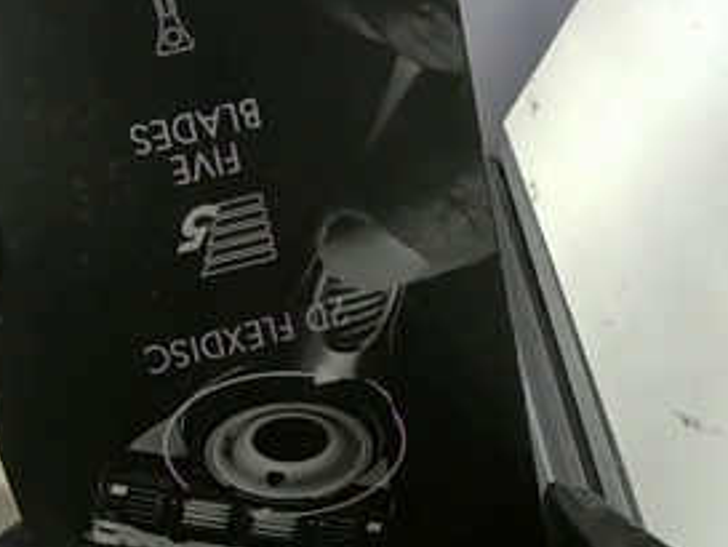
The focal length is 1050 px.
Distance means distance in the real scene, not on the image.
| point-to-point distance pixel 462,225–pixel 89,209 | 0.038 m. |
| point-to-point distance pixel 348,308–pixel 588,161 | 0.461 m. |
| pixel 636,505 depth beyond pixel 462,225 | 0.293 m. |
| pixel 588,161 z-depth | 0.550 m. |
